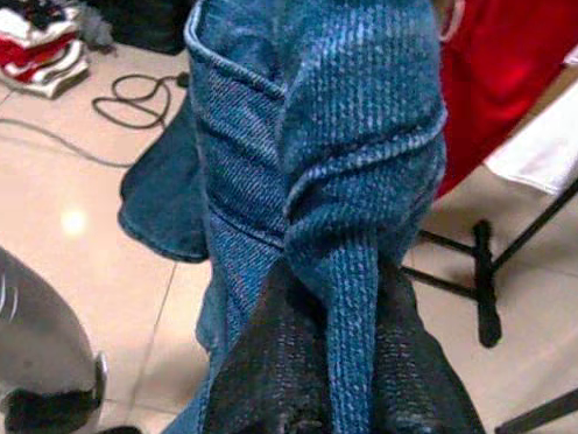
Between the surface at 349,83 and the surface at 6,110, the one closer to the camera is the surface at 349,83.
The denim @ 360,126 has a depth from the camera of 6.9 centimetres.
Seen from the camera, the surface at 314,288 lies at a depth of 6.8 centimetres.
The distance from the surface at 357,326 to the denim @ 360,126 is 2.8 centimetres.
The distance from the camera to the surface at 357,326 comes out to 6.3 centimetres.
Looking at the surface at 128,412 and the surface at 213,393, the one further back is the surface at 128,412.
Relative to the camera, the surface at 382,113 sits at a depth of 6.9 centimetres.
